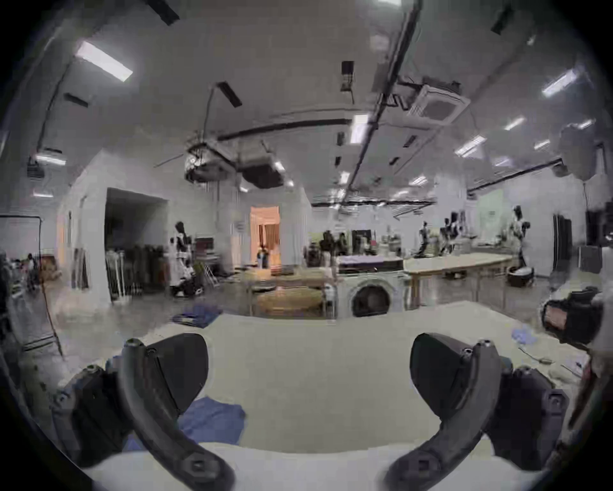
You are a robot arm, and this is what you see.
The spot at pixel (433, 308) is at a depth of 37 inches.
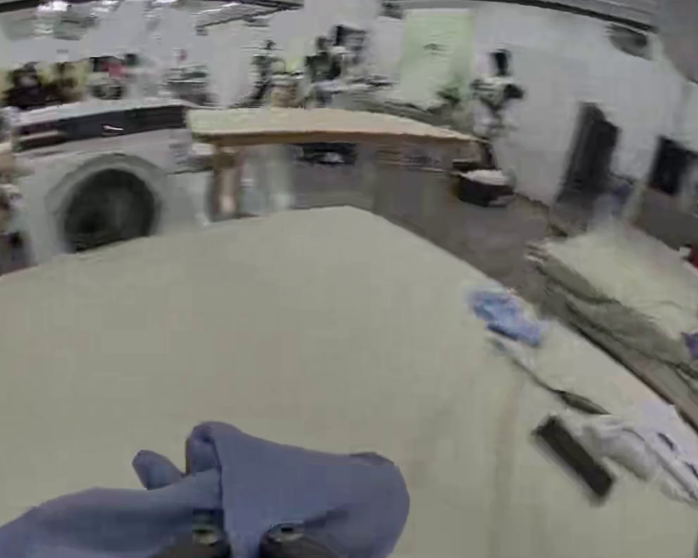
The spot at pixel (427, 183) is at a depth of 166 inches.
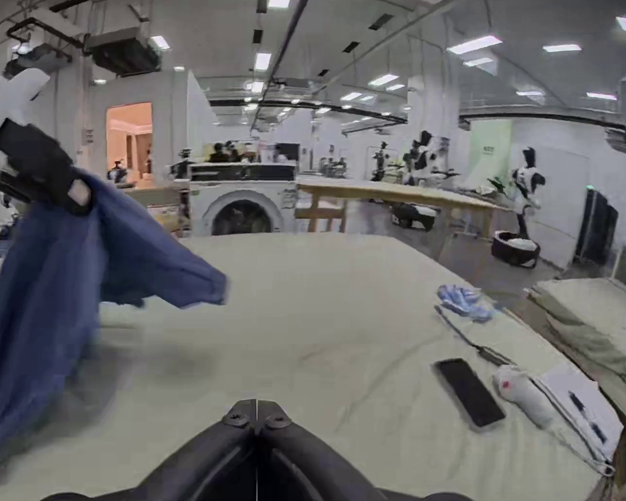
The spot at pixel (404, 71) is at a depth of 247 inches.
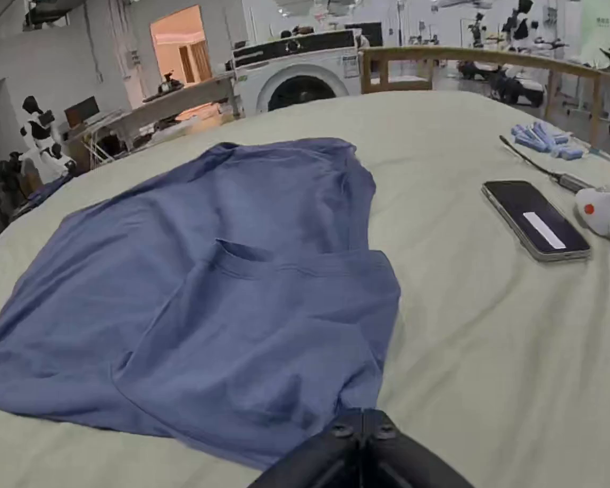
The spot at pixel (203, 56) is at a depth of 210 inches.
